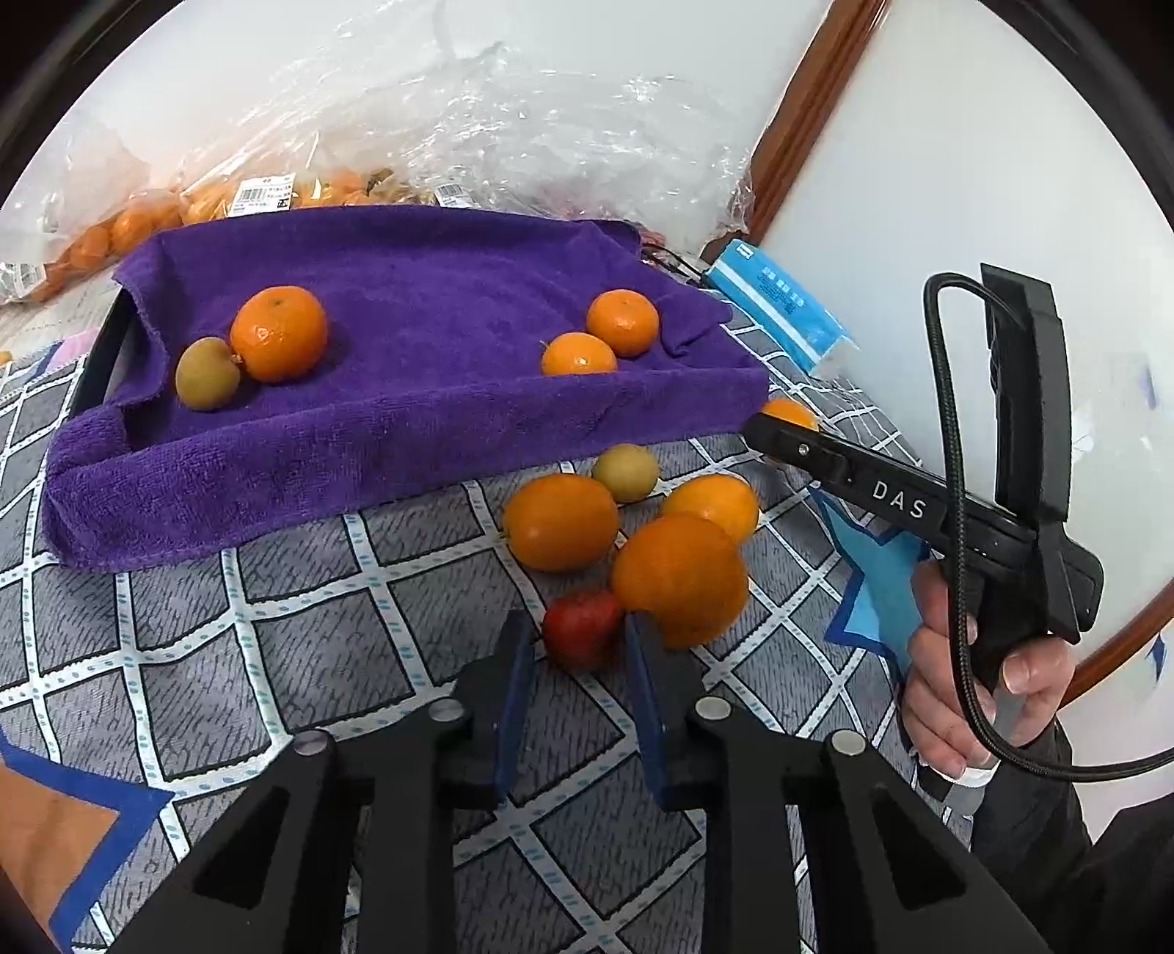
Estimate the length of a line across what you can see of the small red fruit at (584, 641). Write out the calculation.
Physical size ≈ 2.2 cm
Edges: (580, 591), (587, 670)
Size in the image = √((587 − 580)² + (670 − 591)²) = 79 px
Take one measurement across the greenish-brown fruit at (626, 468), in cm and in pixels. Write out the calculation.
Physical size ≈ 2.4 cm
Edges: (607, 449), (650, 494)
Size in the image = √((650 − 607)² + (494 − 449)²) = 62 px
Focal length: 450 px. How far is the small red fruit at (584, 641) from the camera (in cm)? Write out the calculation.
Distance = focal length × physical size ÷ size in the image = 450 × 2.2 ÷ 79 = 12.5 cm
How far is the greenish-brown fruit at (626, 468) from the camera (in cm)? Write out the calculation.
Distance = focal length × physical size ÷ size in the image = 450 × 2.4 ÷ 62 = 17.4 cm
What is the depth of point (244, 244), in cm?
17.1
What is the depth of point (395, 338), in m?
0.188
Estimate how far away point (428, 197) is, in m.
0.276
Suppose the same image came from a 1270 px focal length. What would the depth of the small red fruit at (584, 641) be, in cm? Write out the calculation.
Distance = focal length × physical size ÷ size in the image = 1270 × 2.2 ÷ 79 = 35.4 cm
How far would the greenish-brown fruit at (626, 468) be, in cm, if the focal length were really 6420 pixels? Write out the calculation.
Distance = focal length × physical size ÷ size in the image = 6420 × 2.4 ÷ 62 = 248.5 cm
